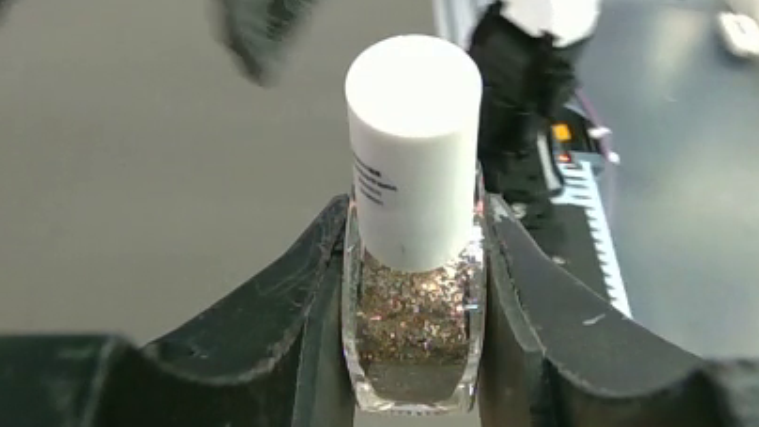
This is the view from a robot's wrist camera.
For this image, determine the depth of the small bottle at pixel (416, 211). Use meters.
0.09 m
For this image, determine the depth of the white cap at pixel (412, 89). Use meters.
0.08 m
